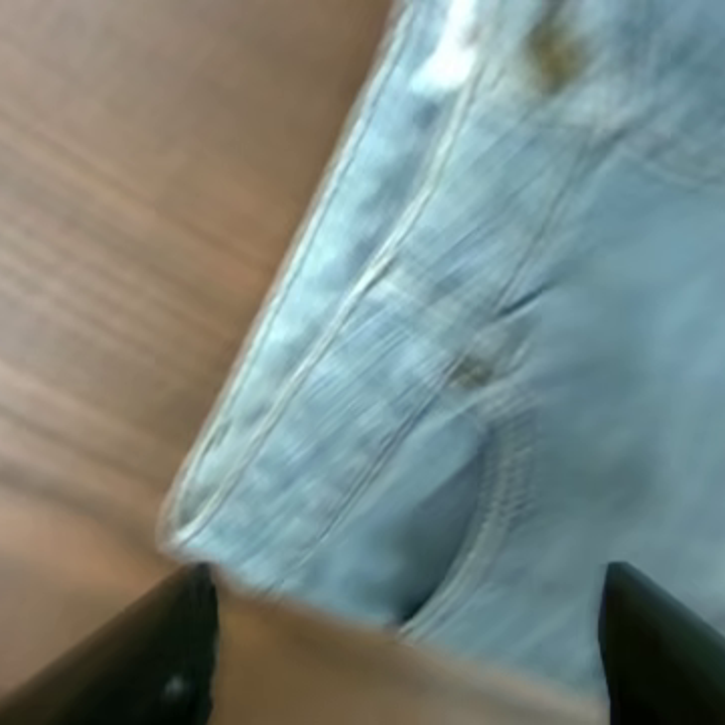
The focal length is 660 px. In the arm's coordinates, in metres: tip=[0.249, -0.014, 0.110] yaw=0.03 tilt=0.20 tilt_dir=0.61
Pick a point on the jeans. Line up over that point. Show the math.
Jeans: at (651, 341)
Going straight down, the gripper lands at: (346, 339)
Offset right in the picture ≈ 0.107 m
Offset up in the picture ≈ -0.006 m
Picture right, in the arm's axes = (cos(yaw), sin(yaw)) = (cos(0.03), sin(0.03)) = (1.000, 0.030)
Picture up, in the arm's axes = (-sin(yaw), cos(yaw)) = (-0.030, 1.000)
Move = offset right × picture right + offset up × picture up = 0.107 × (1.000, 0.030) + (-0.006) × (-0.030, 1.000) = (0.107, -0.003) m
New position = tip + move = (0.249, -0.014) + (0.107, -0.003) = (0.356, -0.017) m
Distance to move = √(0.107² + (-0.003)²) = 0.107 m
Lined up before the move (within 0.02 m)? 0.107 ≥ 0.02, so no
